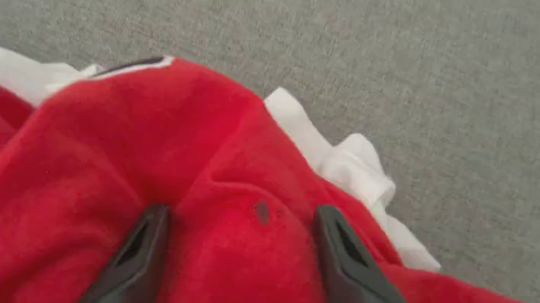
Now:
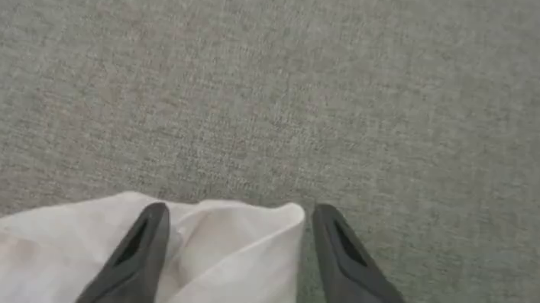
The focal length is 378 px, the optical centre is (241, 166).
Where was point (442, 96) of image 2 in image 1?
[494, 264]
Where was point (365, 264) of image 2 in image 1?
on the gripper
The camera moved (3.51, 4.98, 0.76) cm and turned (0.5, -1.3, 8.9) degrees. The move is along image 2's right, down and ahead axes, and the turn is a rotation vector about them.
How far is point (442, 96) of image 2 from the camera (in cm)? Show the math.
Match in image 1: (494, 264)
Lens distortion: too large to triangulate
Depth by eye ≈ 13.8 cm
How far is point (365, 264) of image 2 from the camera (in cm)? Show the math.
Match in image 1: it moves with the camera, so can't triangulate
Depth by eye ≈ 8.3 cm
